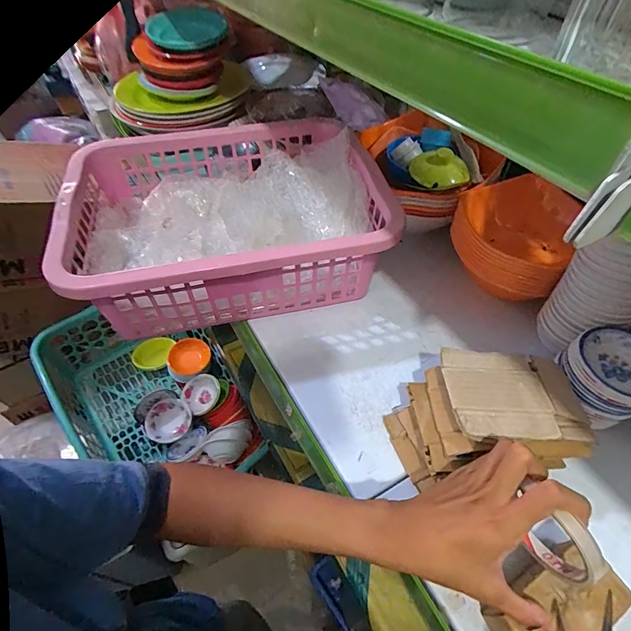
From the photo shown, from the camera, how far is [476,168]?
633 mm

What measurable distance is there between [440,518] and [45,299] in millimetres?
855

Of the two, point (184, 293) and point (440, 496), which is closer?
point (440, 496)

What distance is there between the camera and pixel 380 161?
0.673 meters

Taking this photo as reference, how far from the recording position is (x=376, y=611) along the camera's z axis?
46.6cm

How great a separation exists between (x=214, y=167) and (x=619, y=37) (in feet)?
1.809

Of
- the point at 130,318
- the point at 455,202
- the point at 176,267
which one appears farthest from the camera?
the point at 455,202

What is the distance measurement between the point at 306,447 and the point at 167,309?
0.238 metres

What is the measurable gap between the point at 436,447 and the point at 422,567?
11.6cm

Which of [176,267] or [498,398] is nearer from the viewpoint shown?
[498,398]

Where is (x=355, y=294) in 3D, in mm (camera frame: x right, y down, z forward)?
(57, -29, 573)

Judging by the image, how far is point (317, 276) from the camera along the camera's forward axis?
0.515 metres

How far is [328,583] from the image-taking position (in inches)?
29.55

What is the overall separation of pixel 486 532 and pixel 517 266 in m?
0.321

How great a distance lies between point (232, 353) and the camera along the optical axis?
2.269 feet

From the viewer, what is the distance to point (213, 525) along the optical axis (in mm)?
363

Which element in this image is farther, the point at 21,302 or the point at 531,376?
the point at 21,302

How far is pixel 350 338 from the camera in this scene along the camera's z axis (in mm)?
545

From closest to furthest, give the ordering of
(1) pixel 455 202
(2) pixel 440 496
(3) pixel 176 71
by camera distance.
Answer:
(2) pixel 440 496, (1) pixel 455 202, (3) pixel 176 71

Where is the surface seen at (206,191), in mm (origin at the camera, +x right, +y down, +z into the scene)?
(-170, -193, 623)

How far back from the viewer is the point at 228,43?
2.664 ft

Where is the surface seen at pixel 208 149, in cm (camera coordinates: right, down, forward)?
(-17.9, -27.6, 66.8)

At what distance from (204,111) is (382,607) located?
2.655 feet
